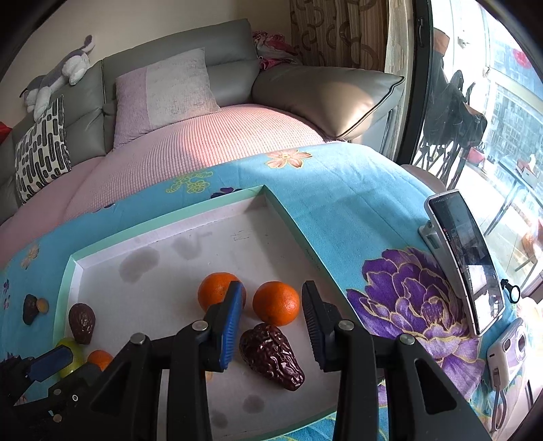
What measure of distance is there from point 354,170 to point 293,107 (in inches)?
14.45

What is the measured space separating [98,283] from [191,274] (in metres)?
0.14

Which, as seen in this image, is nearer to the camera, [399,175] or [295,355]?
[295,355]

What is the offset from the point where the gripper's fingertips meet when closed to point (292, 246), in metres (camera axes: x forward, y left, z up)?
(0.079, -0.021, 0.023)

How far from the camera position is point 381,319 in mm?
152

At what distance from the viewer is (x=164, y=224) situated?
0.742ft

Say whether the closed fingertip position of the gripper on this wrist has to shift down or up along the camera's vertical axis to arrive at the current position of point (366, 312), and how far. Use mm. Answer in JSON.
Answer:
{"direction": "down", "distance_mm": 33}

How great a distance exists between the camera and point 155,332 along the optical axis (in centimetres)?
15.4

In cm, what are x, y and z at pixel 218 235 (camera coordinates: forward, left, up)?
(23.2, 5.9, -0.3)

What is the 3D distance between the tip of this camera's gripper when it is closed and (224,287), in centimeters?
4.2

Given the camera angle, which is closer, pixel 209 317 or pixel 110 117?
pixel 209 317

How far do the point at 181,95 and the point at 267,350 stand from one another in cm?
75.6

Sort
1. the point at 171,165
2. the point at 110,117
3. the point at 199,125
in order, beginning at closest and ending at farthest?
the point at 171,165, the point at 199,125, the point at 110,117

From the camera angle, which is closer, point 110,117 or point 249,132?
point 249,132

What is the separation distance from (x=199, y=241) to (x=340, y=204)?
18.0cm

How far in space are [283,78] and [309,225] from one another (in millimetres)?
670

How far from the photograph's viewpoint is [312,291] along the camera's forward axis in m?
0.10

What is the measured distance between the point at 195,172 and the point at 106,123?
76.8 centimetres

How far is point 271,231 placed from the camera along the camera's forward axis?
0.758 ft

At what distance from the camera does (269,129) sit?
0.45 meters

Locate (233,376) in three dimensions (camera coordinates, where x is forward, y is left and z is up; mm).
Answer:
(131, 28, -109)

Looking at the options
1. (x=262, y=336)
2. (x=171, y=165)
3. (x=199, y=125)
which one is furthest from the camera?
(x=199, y=125)

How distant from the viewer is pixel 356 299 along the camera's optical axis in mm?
168

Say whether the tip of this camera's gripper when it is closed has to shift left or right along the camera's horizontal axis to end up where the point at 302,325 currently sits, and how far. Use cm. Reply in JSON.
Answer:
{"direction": "right", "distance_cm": 2.5}

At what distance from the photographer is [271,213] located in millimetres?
245

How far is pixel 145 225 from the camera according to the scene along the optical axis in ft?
0.71

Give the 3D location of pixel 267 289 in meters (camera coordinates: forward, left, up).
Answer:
(0.149, 0.002, -0.041)
